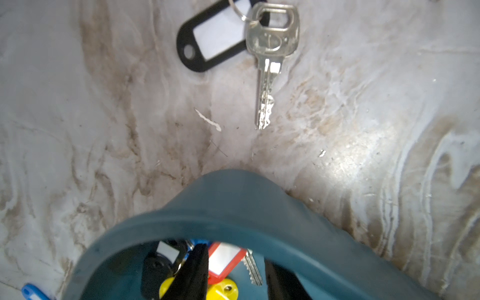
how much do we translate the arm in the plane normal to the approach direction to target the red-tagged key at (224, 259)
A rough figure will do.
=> left 1 cm and down 2 cm
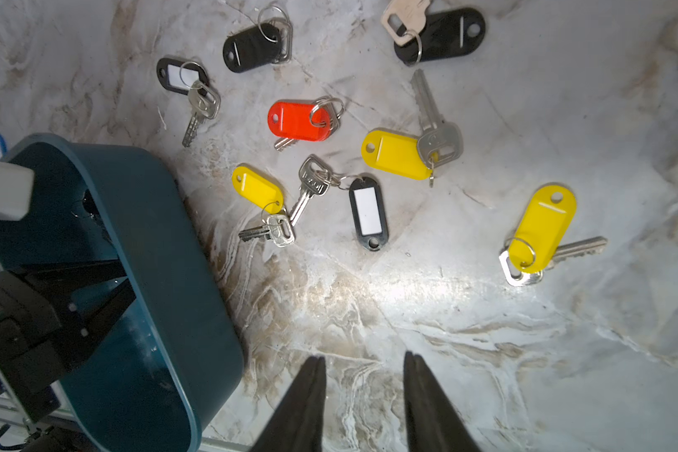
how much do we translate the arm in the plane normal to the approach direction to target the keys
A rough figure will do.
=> left 4 cm and up 5 cm
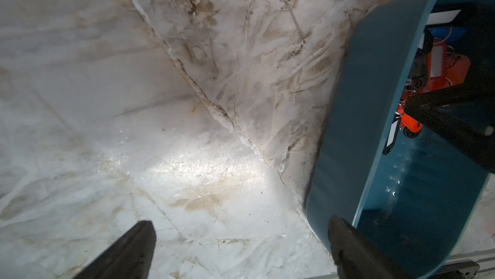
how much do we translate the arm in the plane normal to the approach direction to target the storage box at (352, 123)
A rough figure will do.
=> right 9 cm and up 2 cm
